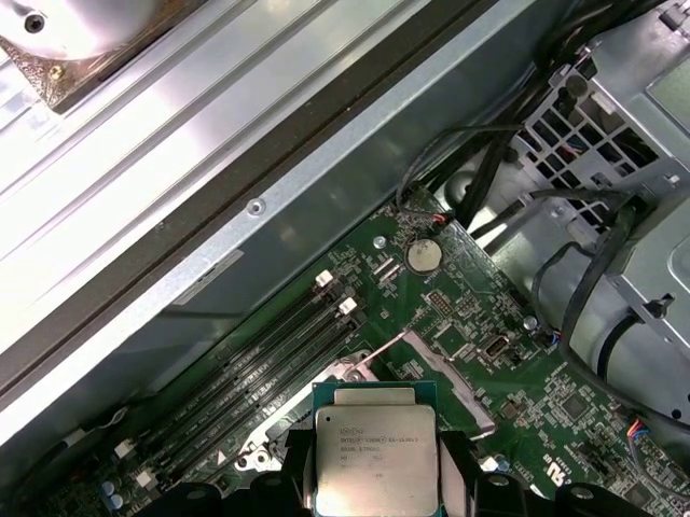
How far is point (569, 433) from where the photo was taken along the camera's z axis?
0.800 feet

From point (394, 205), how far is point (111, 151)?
19.7 centimetres

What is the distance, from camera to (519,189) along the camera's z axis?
278 mm

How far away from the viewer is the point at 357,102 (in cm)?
11.5

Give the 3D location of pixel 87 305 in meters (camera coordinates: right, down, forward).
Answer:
(-0.067, 0.011, 0.110)

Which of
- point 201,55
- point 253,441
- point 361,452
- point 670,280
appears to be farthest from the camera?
point 201,55

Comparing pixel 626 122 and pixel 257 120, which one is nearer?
pixel 626 122

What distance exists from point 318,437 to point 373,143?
0.335ft

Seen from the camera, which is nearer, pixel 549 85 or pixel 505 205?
pixel 549 85

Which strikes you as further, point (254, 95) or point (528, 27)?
point (254, 95)

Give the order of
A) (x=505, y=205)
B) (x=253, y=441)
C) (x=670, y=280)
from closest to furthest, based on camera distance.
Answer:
(x=670, y=280) → (x=253, y=441) → (x=505, y=205)

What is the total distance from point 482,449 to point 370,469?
122 mm

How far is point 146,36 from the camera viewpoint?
0.980 ft

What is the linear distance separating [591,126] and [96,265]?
30.1cm

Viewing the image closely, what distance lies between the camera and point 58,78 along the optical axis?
11.42 inches

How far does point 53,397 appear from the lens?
0.361ft

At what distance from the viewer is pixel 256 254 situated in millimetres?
164

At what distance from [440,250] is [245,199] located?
0.541 feet

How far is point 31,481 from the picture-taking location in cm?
21.2

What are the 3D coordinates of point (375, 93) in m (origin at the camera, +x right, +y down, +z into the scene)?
(0.009, -0.046, 0.115)

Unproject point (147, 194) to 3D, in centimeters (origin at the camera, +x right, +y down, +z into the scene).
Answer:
(-13.2, -4.7, 28.5)

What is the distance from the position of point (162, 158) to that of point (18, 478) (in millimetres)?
198

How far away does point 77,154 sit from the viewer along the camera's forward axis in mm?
291
